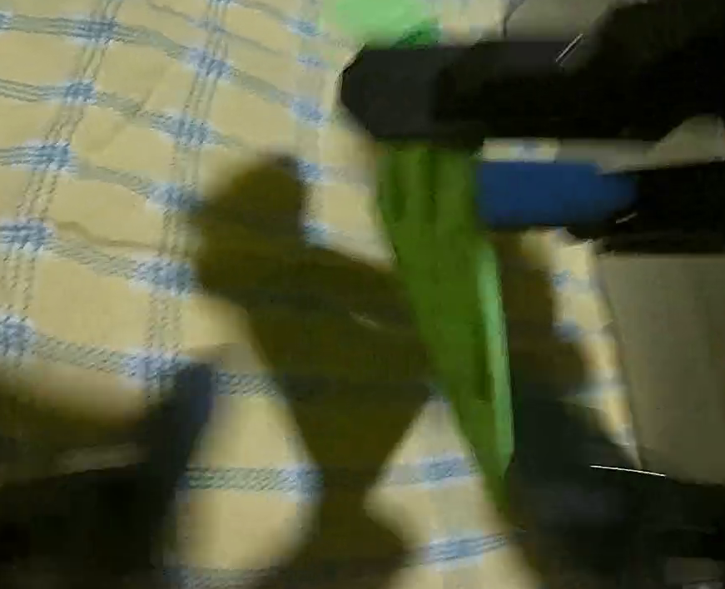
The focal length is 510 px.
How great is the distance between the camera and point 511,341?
21.1 centimetres

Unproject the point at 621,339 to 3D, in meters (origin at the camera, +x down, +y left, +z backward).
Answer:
(0.027, -0.136, -0.248)

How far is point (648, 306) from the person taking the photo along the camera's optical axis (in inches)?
9.20

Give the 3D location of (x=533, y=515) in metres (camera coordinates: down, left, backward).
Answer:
(0.088, -0.066, -0.181)

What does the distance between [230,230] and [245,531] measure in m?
0.093

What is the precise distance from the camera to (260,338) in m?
0.154

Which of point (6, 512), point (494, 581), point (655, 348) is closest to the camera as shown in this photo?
point (6, 512)

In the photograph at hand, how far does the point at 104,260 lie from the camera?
0.444 feet

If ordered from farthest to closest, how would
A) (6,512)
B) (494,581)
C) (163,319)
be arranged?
(494,581) → (163,319) → (6,512)

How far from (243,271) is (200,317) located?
0.022m

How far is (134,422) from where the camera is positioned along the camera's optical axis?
125 mm

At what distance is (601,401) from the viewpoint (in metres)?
0.228

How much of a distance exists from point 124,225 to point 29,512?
0.088 m

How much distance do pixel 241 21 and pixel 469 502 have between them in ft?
0.702

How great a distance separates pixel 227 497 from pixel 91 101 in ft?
0.433

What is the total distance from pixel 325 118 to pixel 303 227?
0.183ft

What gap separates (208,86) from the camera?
6.93 inches

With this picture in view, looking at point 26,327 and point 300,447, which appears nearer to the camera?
point 26,327

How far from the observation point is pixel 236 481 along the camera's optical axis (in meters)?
0.134

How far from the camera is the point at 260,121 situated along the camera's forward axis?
0.184m

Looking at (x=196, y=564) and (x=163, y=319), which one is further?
(x=163, y=319)

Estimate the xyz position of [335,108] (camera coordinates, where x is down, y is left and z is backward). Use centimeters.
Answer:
(-7.9, 1.2, -20.9)
